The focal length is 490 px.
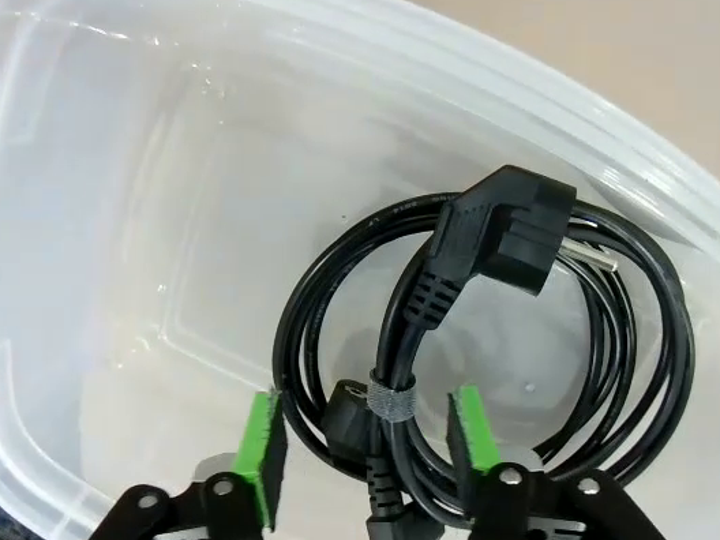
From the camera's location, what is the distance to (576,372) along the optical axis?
223mm

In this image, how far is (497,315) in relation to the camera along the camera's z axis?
0.222 m

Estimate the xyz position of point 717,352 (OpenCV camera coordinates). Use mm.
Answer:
(199, 44, 221)

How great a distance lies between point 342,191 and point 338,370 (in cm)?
8.7

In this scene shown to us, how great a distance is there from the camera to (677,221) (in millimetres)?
203

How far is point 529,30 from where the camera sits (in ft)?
0.605

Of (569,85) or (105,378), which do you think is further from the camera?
(105,378)

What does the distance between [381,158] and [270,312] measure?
0.288ft

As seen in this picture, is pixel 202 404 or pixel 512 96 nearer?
pixel 512 96

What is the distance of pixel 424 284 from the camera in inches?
6.17

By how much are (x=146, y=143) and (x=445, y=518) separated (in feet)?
0.662

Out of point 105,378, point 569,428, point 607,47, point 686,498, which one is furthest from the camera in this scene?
point 686,498

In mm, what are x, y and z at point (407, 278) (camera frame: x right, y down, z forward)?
(15, 3, 162)

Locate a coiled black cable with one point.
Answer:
(501,239)

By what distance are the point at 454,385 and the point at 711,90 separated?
193 millimetres

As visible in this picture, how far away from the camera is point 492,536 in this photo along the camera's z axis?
8.3cm

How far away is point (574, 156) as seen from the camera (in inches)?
7.85

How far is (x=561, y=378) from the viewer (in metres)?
0.226

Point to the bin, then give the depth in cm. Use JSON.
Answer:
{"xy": [139, 164], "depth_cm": 20.0}
